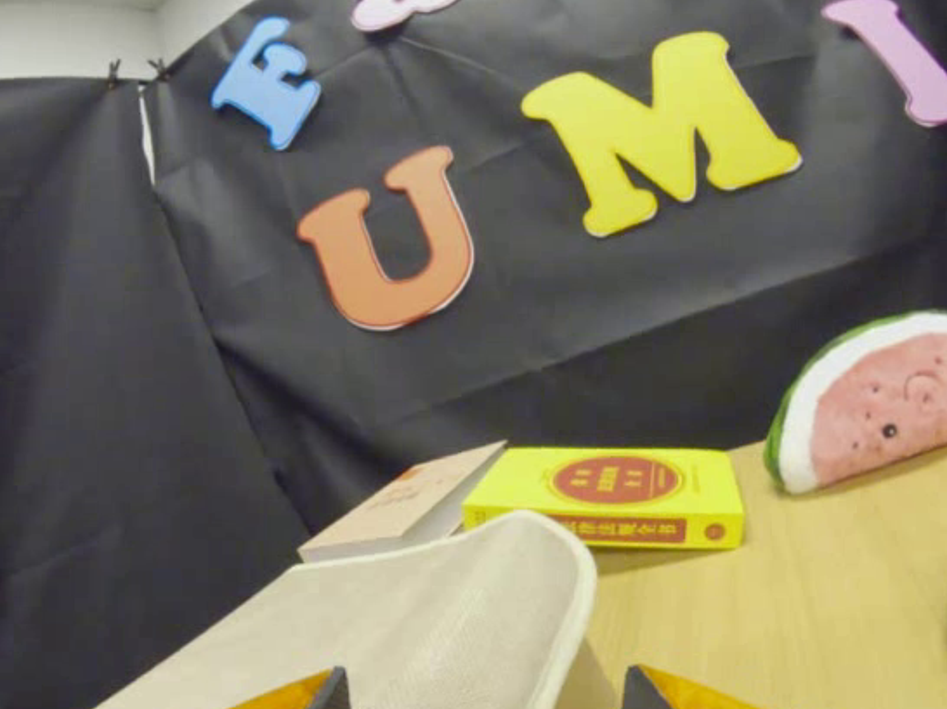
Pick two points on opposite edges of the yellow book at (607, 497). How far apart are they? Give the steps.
Actual size ≈ 26.6 cm
Edges: (467, 496), (741, 499)
Size in pixels = √((741 − 467)² + (499 − 496)²) = 274 px
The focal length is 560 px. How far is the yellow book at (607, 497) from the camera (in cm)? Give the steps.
Distance from the camera = focal length × actual size ÷ size in pixels = 560 × 26.6 ÷ 274 = 54.4 cm
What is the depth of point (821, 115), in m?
0.608
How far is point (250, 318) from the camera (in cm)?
99.6
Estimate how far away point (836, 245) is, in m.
0.671
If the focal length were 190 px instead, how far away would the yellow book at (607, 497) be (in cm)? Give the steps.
Distance from the camera = focal length × actual size ÷ size in pixels = 190 × 26.6 ÷ 274 = 18.4 cm
